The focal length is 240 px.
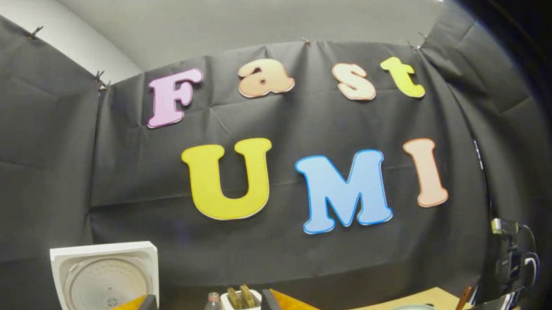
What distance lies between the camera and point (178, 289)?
73.3 cm

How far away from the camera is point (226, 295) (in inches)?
24.97

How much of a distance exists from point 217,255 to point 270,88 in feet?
2.76

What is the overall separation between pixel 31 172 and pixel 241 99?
0.98 meters

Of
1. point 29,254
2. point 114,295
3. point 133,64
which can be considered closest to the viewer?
point 114,295

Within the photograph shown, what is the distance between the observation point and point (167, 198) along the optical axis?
861 mm

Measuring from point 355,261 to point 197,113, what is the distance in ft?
3.16

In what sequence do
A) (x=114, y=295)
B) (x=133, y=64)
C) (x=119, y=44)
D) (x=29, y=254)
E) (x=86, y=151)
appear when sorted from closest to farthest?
(x=114, y=295) < (x=29, y=254) < (x=86, y=151) < (x=119, y=44) < (x=133, y=64)

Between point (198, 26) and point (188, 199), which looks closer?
point (188, 199)

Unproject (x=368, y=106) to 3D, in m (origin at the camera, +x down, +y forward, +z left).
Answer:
(-0.256, 0.980, -0.424)

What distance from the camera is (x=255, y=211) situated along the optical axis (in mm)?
836

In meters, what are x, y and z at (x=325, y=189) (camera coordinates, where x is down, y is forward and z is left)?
(0.139, 0.857, -0.191)

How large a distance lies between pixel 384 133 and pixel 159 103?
107.7 centimetres

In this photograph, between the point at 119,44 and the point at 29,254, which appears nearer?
the point at 29,254

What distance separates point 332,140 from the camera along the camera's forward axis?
3.029 feet

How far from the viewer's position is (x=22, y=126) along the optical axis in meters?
0.50

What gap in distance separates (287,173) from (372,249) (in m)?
0.47

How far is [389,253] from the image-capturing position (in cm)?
74.4

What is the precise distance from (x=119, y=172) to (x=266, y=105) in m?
0.78

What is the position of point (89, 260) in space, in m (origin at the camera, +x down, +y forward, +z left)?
(0.237, 0.310, 0.368)

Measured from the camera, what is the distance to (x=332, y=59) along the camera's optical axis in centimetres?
110.6

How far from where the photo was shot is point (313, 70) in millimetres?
1073

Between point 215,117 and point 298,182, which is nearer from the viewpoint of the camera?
point 298,182
